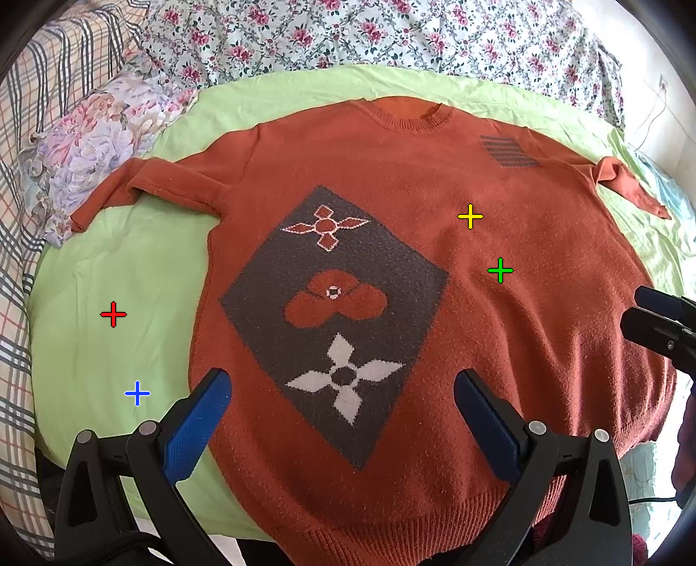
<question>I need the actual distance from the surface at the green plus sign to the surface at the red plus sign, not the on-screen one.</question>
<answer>37.2 centimetres</answer>
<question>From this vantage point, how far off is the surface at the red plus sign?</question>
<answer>20.1 centimetres</answer>
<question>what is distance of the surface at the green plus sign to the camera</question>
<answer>20.1 centimetres</answer>
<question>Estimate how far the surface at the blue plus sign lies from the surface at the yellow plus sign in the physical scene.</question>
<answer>34.3 centimetres</answer>
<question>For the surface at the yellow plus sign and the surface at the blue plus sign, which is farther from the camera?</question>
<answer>the surface at the yellow plus sign</answer>
